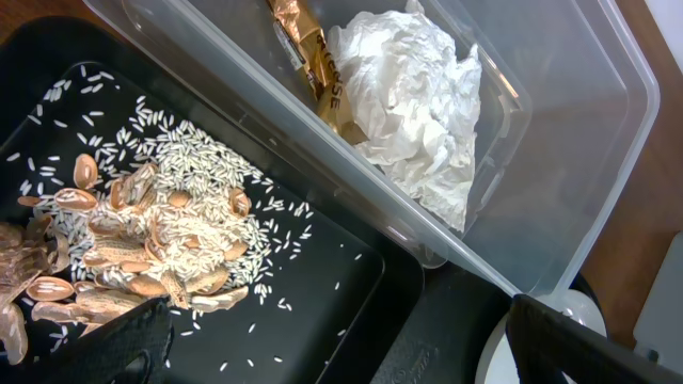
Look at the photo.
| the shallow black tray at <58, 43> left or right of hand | left |
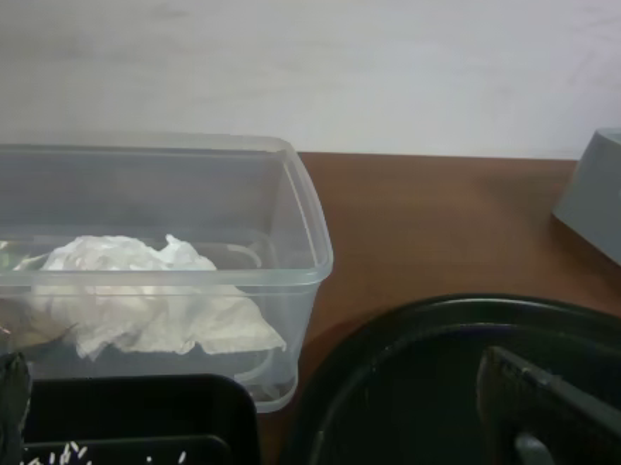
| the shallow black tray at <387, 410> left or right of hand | right |
